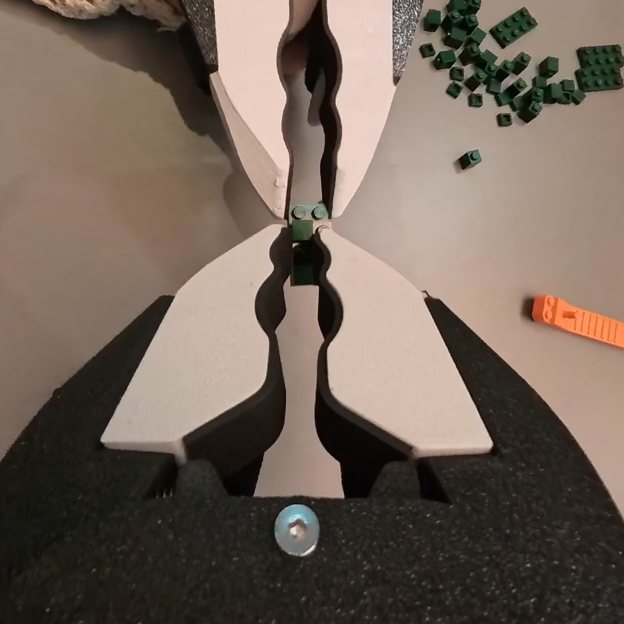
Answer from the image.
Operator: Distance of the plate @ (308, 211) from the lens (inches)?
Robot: Estimated at 5.8 in.
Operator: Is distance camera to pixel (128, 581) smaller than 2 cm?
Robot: Nope.
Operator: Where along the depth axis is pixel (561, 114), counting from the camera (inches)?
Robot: I'd say 9.9 in.
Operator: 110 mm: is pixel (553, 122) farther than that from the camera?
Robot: Yep.
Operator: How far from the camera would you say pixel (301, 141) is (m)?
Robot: Close to 0.223 m.
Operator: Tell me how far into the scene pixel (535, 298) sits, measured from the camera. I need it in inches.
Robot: About 9.4 in from the camera.
